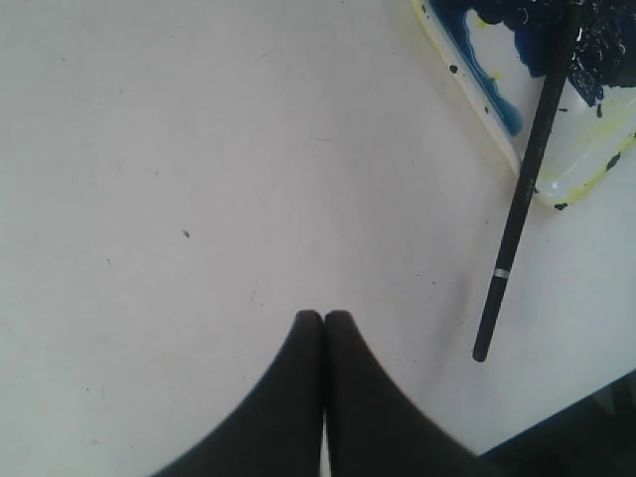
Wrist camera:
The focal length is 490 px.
Which one is less deep in the scene, the surface at x=374, y=130 or the surface at x=410, y=412?
the surface at x=410, y=412

i need the depth for the surface at x=629, y=147
No need to be exact.
roughly 0.36 meters

Please tell me whether the surface at x=348, y=176 or the surface at x=615, y=264 is farther from the camera.
the surface at x=615, y=264

In terms of distance to the camera, which is greater: the surface at x=94, y=51 or the surface at x=510, y=395?
the surface at x=510, y=395

In three-dimensional space, how far apart are the surface at x=629, y=147 and the surface at x=94, y=51? No need to be exact.
roughly 0.36 meters

